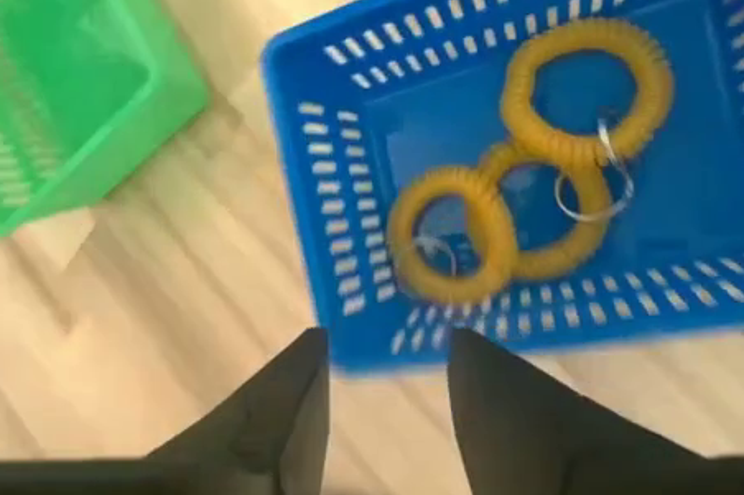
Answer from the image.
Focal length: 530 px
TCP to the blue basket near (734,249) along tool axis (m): 0.067
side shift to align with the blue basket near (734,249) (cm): right: 11.9
